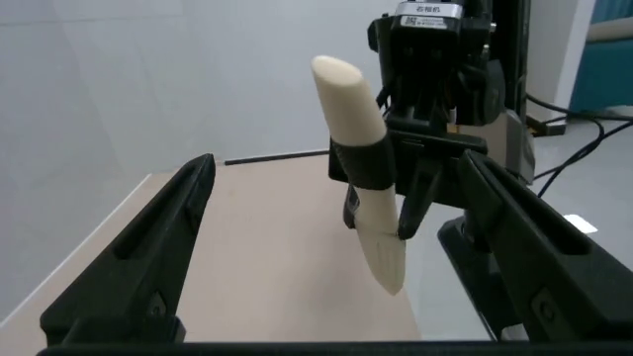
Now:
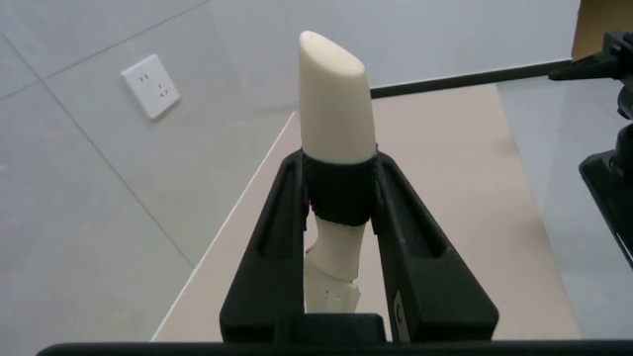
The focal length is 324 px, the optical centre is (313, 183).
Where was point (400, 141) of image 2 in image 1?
[256, 209]
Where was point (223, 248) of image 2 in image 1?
out of view
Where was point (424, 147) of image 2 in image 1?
[282, 216]
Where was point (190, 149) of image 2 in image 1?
out of view
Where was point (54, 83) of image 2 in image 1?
out of view
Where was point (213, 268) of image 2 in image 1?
out of view
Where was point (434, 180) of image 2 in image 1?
[288, 254]
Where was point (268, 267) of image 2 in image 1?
on the gripper
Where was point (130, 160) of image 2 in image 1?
out of view
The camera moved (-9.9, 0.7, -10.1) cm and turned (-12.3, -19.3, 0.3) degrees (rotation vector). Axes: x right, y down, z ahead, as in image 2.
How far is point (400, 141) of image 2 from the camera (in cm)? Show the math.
Match in image 1: (256, 209)
Lens distortion: small
Without the rotation = (256, 209) rotated by (12.3, 19.3, -0.3) degrees = (367, 138)
Disparity in x = 367 - 400 = -33 px
Pixels from centre = 367 - 313 = 54 px
Depth = (focal length * move right - pixels from centre * move ahead) / disparity = (324 * (-9.9) - 54 * (-10.1)) / (-33) = (-3207.6 - (-545.4)) / (-33) = -2662.2 / (-33) = 80.7 cm
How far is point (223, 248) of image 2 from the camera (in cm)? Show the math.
Match in image 1: out of view, so can't triangulate
Estimated depth ≈ 67.5 cm
